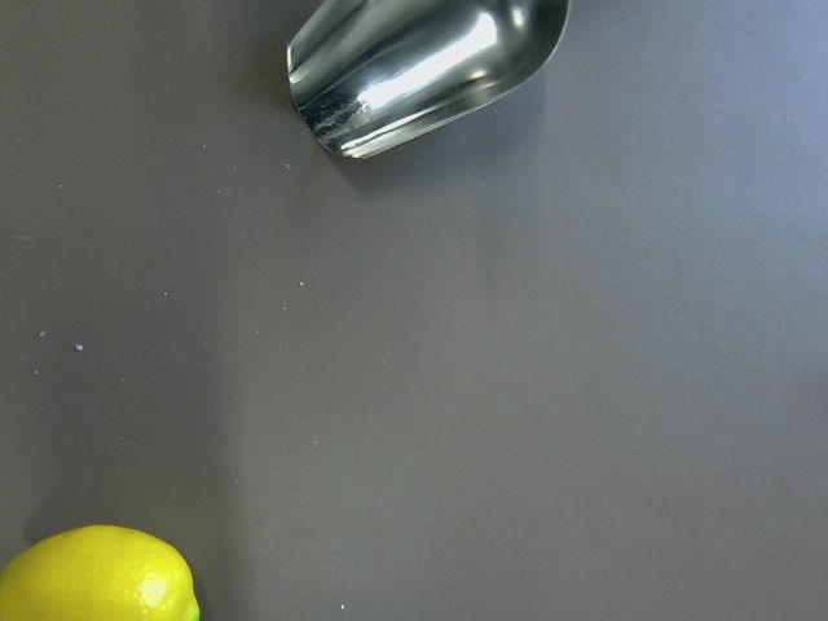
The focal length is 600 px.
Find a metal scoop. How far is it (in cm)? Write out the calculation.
Position in the image: (414, 71)
Edge pixels: (287, 79), (525, 79)
Apparent span = 525 - 287 = 238 px
Physical span ~ 12.0 cm
Distance from the camera = focal length * physical span / apparent span = 600 * 12.0 / 238 = 30.3 cm
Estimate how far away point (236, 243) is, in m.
0.317
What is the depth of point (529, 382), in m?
0.338
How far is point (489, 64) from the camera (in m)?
0.301
